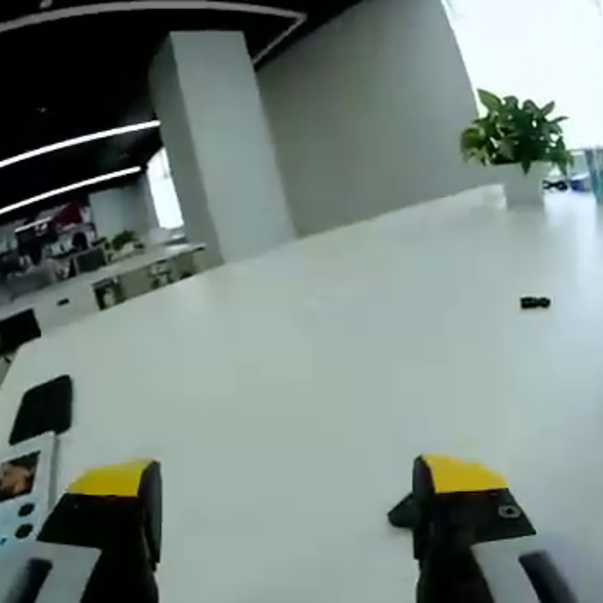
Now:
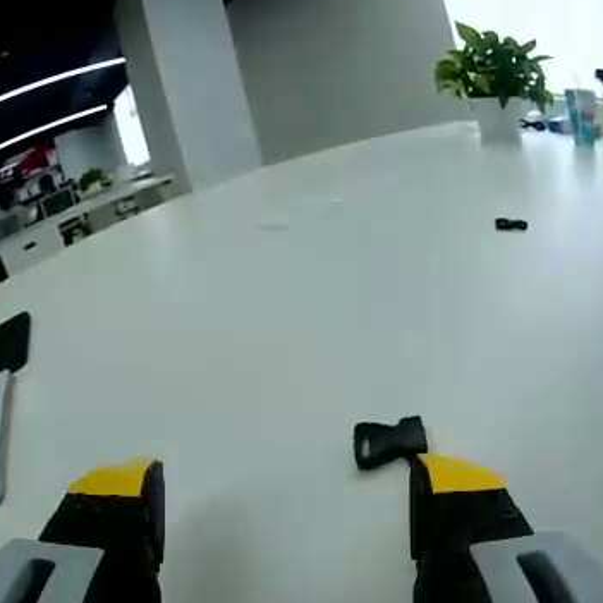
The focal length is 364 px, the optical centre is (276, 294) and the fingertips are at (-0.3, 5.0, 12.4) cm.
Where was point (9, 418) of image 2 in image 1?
[56, 478]
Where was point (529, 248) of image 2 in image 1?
[552, 321]
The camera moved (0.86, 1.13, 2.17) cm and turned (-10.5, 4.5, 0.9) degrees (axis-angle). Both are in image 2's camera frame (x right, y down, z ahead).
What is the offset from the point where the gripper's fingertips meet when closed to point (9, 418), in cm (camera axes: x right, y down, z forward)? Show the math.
Match in image 1: (56, 478)
Lens distortion: too large to triangulate
Depth by eye ≈ 19.2 cm
Right of the camera ≈ -18.6 cm
Down from the camera ≈ 8.6 cm
From the fingertips = (right, down, depth) - fingertips = (-18.6, 8.6, 19.2) - (-0.3, 5.0, 12.4) = (-18.3, 3.6, 6.8) cm
Between the fingers? no
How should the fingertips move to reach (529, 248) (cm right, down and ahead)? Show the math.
Match in image 1: (552, 321)
Lens distortion: too large to triangulate
Depth by eye ≈ 24.2 cm
Right of the camera ≈ 20.6 cm
Down from the camera ≈ -3.8 cm
From the fingertips = (right, down, depth) - fingertips = (20.6, -3.8, 24.2) - (-0.3, 5.0, 12.4) = (20.9, -8.8, 11.8) cm
Between the fingers? no
